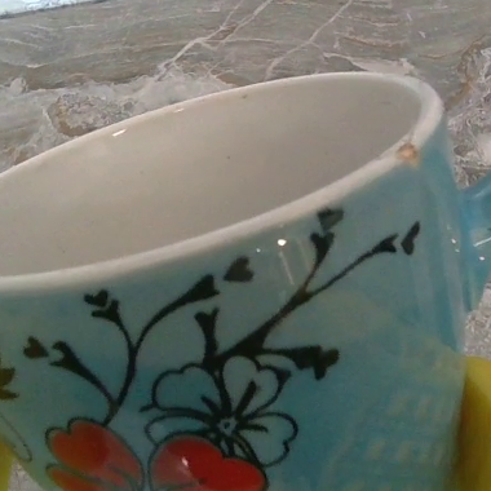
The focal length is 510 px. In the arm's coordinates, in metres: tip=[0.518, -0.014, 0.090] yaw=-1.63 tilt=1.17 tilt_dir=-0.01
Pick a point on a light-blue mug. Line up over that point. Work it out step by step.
Light-blue mug: pixel (189, 379)
Going straight down, the gripper lands at: (227, 387)
Gap right in the image ≈ 0.001 m
Gap up in the image ≈ -0.012 m
Image right, in the arm's axes = (cos(yaw), sin(yaw)) = (cos(-1.63), sin(-1.63)) = (-0.059, -0.998)
Image up, in the arm's axes = (-sin(yaw), cos(yaw)) = (0.998, -0.059)
Move = gap right * image right + gap up * image up = 0.001 * (-0.059, -0.998) + (-0.012) * (0.998, -0.059) = (-0.012, 0.000) m
Goal = tip + move = (0.518, -0.014) + (-0.012, 0.000) = (0.506, -0.014) m
Length of the move = sqrt((-0.012)^2 + 0.000^2) = 0.012 m
Already lined up (within 0.02 m)? 0.012 < 0.02, so yes
